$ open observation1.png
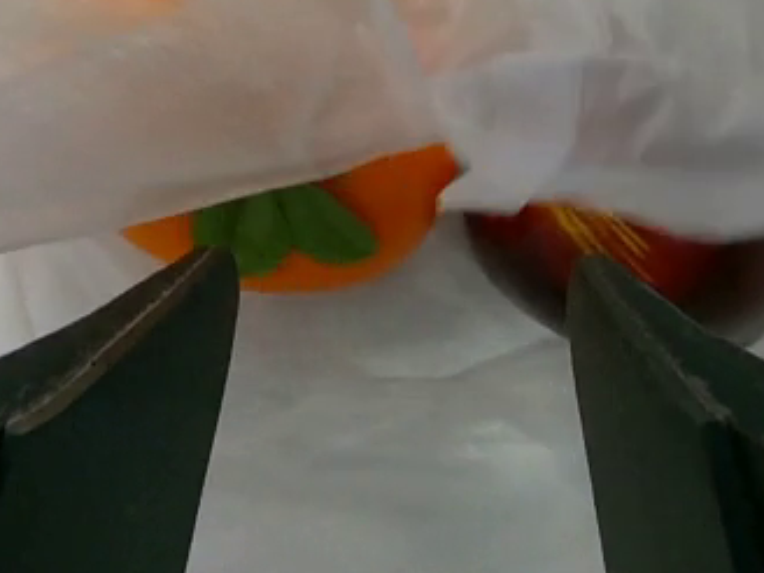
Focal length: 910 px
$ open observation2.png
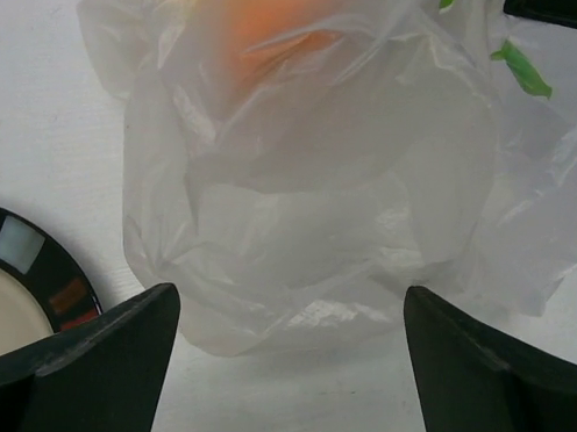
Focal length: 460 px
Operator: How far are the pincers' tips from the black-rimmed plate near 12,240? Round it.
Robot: 20 cm
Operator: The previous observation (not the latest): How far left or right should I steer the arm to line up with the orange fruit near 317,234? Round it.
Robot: left: 2 cm
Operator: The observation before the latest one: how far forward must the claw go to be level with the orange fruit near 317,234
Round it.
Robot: 3 cm
